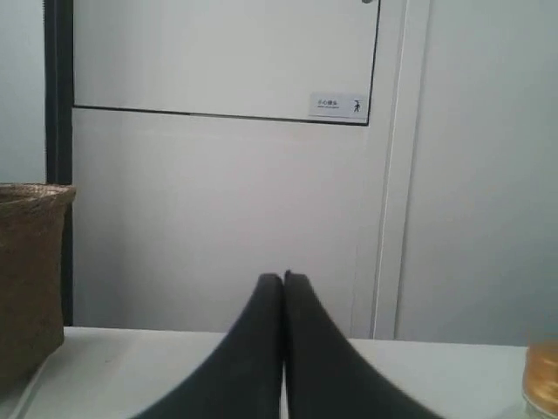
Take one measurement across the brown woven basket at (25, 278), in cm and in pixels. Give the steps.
True size ~ 25.8 cm
Edges: (37, 184), (37, 367)
Size in the image = 367 - 184 = 183 px
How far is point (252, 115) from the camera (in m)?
1.142
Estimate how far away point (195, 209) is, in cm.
116.4
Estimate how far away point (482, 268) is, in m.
1.169
